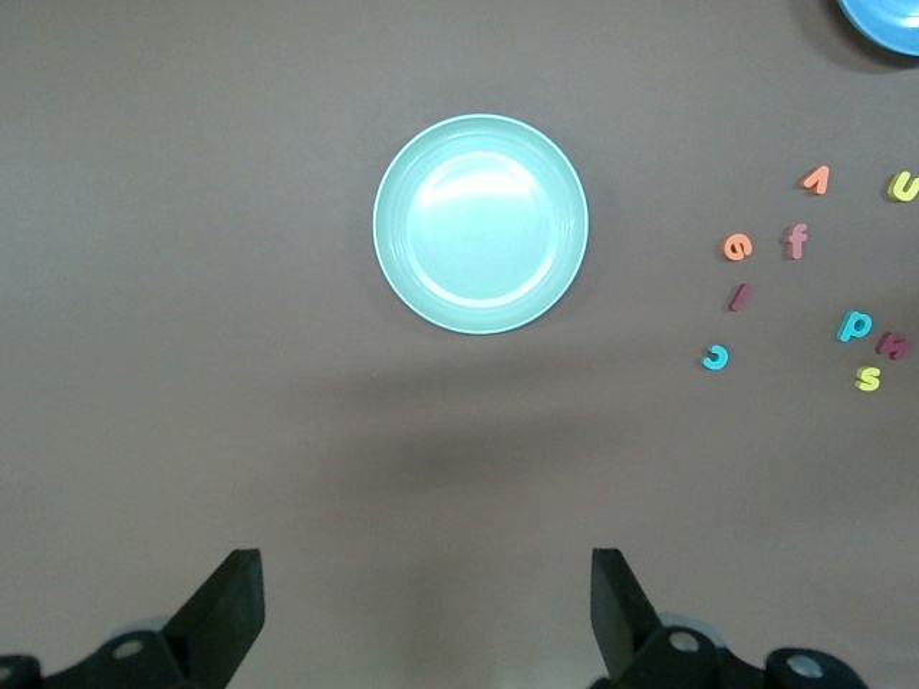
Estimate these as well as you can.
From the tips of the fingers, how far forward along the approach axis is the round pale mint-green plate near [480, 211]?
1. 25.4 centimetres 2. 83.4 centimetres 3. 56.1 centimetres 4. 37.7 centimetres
4
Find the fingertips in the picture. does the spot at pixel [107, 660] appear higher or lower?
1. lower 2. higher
1
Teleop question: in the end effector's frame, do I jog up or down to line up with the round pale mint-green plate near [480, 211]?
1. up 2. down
1
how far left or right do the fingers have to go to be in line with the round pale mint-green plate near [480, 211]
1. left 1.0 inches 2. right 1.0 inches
2
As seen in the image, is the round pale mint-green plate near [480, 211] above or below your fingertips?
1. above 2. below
1
